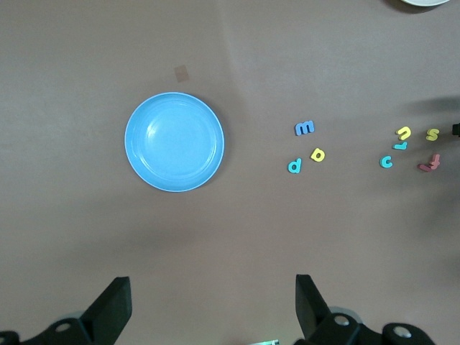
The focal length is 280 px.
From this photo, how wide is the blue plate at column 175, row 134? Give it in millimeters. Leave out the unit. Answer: 195
